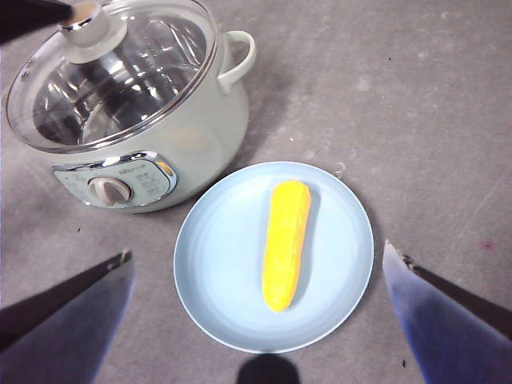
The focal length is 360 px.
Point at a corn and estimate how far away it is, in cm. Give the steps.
Position in the image: (286, 244)
Edges: (276, 312), (293, 180)
Apparent span = √((293 - 276)² + (312 - 180)²) = 133 px
Real span ≈ 13.2 cm
Distance from the camera = focal length × real span / apparent span = 360 × 13.2 / 133 = 35.7 cm
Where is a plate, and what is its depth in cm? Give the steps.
Position in the image: (217, 256)
Edges: (174, 257), (374, 257)
Apparent span = 374 - 174 = 200 px
Real span ≈ 19.8 cm
Distance from the camera = focal length × real span / apparent span = 360 × 19.8 / 200 = 35.6 cm
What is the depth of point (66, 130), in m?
0.424
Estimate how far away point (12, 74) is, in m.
0.691
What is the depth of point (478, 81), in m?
0.429
